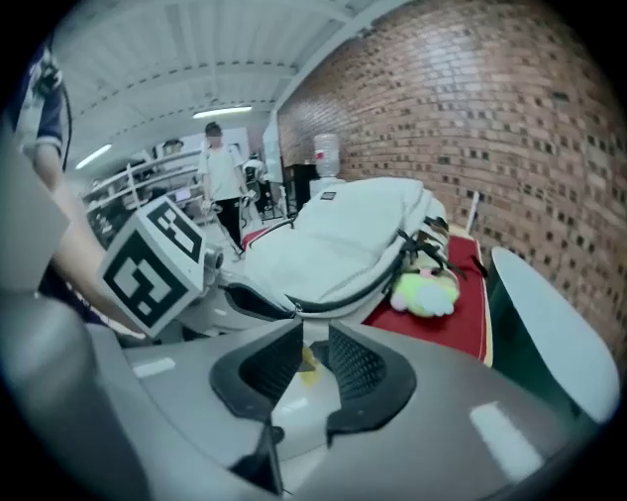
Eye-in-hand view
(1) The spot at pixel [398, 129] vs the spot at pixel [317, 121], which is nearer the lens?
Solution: the spot at pixel [398, 129]
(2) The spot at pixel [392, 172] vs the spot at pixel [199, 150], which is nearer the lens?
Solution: the spot at pixel [392, 172]
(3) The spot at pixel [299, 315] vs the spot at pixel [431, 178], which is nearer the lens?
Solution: the spot at pixel [299, 315]
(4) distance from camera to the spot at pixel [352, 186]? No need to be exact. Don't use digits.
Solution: fourteen inches
